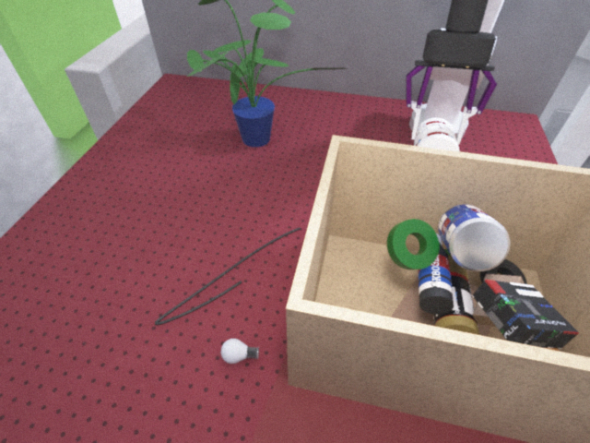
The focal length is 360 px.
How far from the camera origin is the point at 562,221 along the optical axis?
1.822 feet

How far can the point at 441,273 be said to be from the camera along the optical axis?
501 mm

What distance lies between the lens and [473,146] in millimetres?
901

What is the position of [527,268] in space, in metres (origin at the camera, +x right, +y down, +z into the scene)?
(0.416, 0.083, 0.644)

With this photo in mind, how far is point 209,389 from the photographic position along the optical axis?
51.1 centimetres

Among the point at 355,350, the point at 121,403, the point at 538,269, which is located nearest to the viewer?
the point at 355,350

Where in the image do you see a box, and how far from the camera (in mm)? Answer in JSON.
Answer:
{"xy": [524, 315], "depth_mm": 393}

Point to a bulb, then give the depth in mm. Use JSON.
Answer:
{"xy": [238, 351], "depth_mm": 517}

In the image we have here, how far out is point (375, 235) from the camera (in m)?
0.672

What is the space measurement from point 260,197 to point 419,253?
0.377 meters

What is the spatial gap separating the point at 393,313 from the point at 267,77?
811mm

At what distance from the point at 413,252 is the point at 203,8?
2.808ft

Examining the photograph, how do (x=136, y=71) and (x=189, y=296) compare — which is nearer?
(x=189, y=296)

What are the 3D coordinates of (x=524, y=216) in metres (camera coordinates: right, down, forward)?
(0.358, -0.008, 0.564)

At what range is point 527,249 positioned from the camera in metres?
0.613

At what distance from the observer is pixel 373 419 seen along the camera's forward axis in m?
0.485

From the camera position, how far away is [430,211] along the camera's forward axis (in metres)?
0.600

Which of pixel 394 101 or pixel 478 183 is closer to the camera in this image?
pixel 478 183

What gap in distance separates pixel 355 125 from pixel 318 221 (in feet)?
1.981
